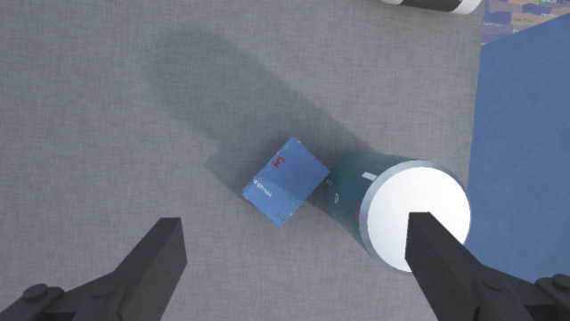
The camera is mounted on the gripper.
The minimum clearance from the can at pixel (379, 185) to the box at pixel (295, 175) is 4 mm.
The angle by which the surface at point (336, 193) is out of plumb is 0°.
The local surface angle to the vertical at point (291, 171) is 90°.
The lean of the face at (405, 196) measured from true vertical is 90°.
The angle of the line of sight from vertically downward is 7°.
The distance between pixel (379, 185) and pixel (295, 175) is 94 mm.
